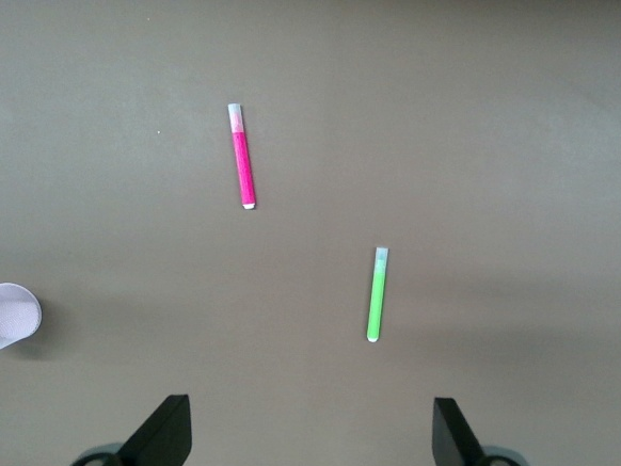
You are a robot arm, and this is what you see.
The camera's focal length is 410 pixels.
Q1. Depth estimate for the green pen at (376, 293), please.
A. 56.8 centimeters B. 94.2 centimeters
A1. A

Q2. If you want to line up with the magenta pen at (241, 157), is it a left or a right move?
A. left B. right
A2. A

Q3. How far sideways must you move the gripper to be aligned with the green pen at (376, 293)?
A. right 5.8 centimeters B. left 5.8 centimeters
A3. A

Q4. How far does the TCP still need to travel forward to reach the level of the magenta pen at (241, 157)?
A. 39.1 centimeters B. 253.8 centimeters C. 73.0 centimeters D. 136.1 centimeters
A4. A

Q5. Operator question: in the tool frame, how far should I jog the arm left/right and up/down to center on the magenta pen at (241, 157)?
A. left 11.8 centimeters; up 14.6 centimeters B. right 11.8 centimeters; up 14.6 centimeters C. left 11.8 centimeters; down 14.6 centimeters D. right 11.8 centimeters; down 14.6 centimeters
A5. A

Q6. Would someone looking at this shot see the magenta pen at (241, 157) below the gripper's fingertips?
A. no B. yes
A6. A

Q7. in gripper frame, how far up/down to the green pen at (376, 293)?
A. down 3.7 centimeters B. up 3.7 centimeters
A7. A

